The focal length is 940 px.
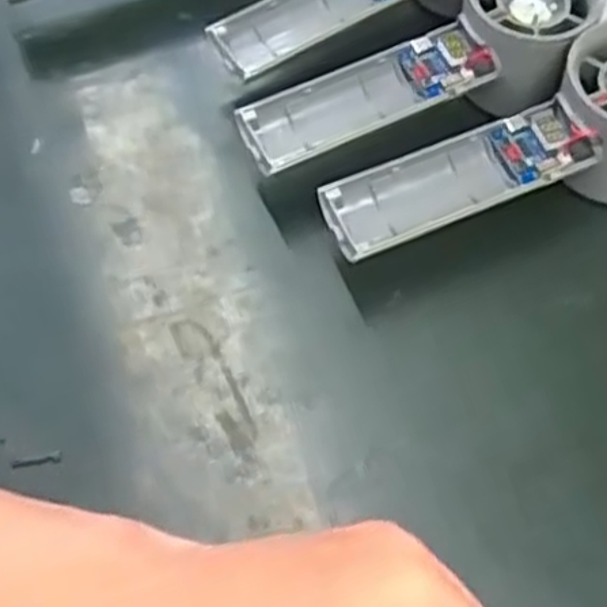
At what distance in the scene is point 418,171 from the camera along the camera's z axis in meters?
0.37

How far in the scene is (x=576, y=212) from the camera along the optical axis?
38.8 centimetres

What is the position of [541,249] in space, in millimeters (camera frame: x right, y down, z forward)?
(98, -22, 383)

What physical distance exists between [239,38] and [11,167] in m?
0.11

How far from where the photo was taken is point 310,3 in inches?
16.26

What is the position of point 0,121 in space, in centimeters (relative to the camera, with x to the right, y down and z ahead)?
(-13.1, -8.0, 41.7)

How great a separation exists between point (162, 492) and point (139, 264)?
9.2 centimetres

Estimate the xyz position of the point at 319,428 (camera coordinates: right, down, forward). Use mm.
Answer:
(6, 45, 349)

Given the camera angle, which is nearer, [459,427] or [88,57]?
[459,427]

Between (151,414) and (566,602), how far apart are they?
0.16 metres

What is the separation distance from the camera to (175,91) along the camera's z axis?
422mm

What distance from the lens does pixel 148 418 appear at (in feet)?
1.15

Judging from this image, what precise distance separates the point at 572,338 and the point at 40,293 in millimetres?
207

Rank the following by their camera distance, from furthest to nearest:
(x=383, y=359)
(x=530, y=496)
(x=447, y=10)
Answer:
(x=447, y=10) → (x=383, y=359) → (x=530, y=496)

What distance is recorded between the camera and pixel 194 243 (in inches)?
15.18

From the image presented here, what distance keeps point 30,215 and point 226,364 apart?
107mm

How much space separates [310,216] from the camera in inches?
15.37

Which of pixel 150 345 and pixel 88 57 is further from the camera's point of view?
pixel 88 57

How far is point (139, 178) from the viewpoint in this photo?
0.40 meters

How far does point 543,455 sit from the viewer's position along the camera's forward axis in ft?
1.11

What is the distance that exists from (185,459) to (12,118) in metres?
0.18

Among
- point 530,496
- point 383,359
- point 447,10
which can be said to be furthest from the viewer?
point 447,10
